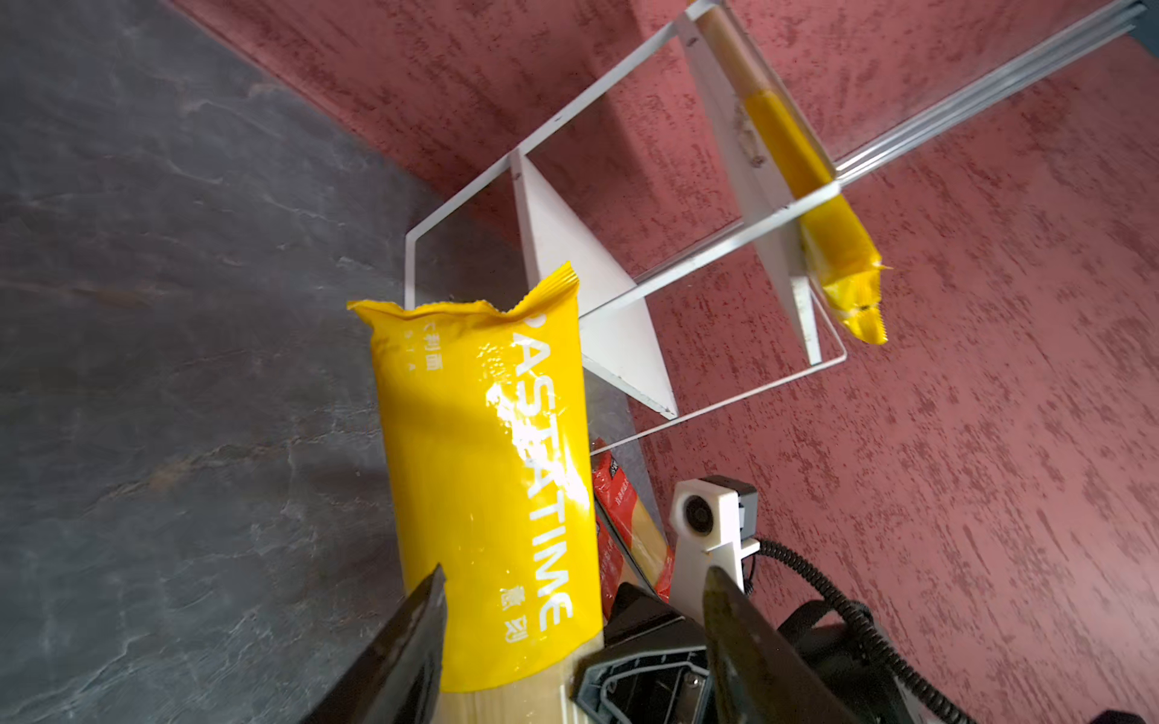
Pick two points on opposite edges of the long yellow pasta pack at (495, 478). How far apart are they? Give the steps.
Actual span ≈ 13.7 cm
Opposite edges: (465, 304), (530, 675)
Span in pixels = sqrt((530 - 465)^2 + (675 - 304)^2) = 377 px
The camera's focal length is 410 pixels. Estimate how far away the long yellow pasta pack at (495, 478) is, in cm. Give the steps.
Distance from the camera = focal length * actual span / span in pixels = 410 * 13.7 / 377 = 14.9 cm
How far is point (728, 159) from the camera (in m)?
0.290
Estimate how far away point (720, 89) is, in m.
0.281
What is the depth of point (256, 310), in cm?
29.0
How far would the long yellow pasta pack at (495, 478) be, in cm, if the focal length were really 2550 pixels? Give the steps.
Distance from the camera = focal length * actual span / span in pixels = 2550 * 13.7 / 377 = 92.7 cm
